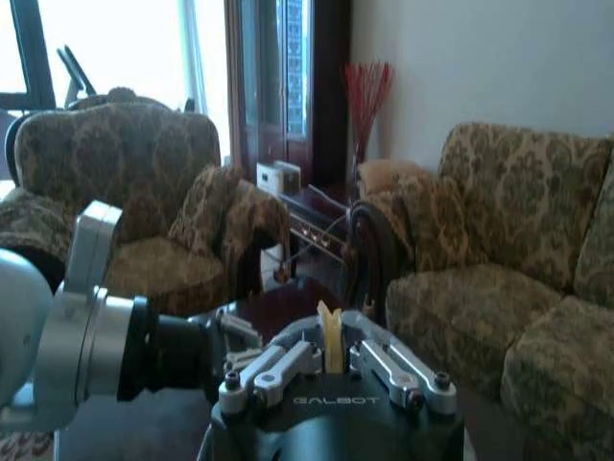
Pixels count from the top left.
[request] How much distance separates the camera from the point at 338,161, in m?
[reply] 2.922
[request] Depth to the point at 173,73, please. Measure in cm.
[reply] 360.9
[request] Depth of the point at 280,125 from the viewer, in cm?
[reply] 315.2
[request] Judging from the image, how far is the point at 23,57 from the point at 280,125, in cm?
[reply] 225.6
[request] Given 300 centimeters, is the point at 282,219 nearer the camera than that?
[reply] Yep
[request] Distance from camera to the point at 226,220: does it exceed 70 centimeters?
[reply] Yep
